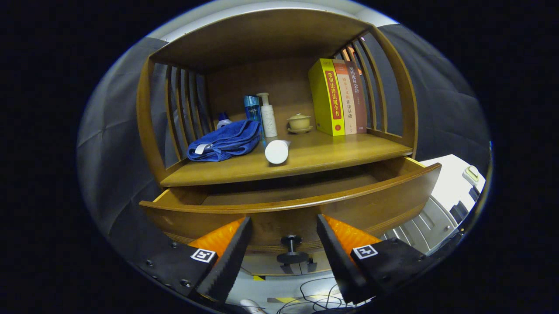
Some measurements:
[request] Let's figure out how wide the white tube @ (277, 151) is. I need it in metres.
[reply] 0.039 m
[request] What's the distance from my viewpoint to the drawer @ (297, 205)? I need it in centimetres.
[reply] 13.7 cm
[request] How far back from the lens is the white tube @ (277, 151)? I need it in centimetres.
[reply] 23.3 cm
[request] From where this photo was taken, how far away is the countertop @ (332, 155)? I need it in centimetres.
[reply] 25.2 cm
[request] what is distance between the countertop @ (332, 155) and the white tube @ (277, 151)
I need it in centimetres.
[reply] 10.1 cm
